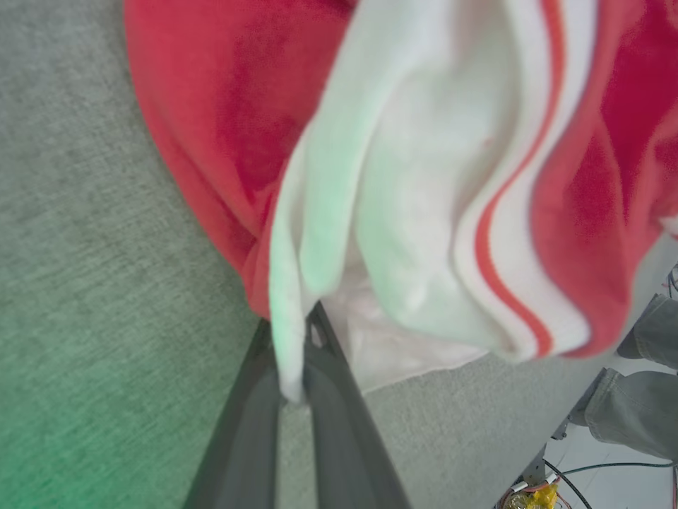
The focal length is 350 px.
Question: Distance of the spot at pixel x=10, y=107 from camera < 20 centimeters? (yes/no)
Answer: yes

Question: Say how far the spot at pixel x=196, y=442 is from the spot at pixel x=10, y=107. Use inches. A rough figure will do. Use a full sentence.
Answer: distance from the spot at pixel x=196, y=442 to the spot at pixel x=10, y=107 is roughly 4 inches

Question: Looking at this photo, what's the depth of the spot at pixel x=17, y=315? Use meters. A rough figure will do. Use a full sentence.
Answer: The camera is separated from the spot at pixel x=17, y=315 by 0.07 meters.

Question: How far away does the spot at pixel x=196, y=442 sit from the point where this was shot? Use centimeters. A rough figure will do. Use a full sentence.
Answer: The distance between the lens and the spot at pixel x=196, y=442 is 9 centimeters.

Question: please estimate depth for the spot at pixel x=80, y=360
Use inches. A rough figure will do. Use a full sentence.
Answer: Seen from the camera, the spot at pixel x=80, y=360 lies at a depth of 3 inches.

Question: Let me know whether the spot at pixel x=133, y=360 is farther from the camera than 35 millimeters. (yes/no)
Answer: yes

